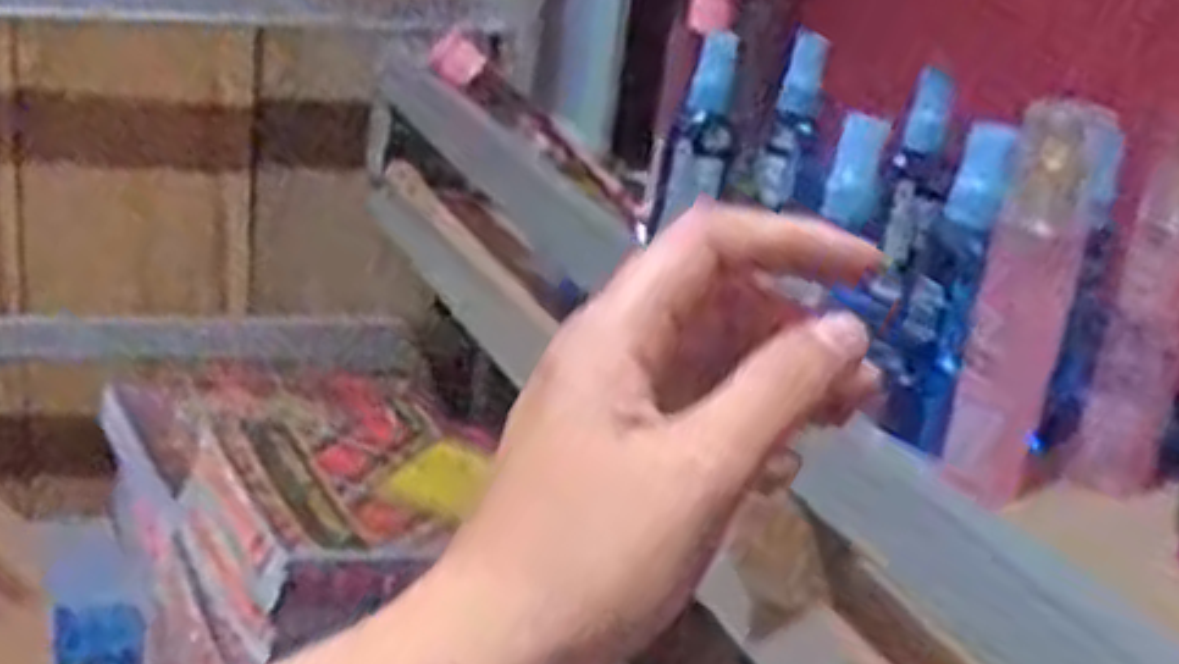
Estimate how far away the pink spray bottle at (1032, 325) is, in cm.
63.6
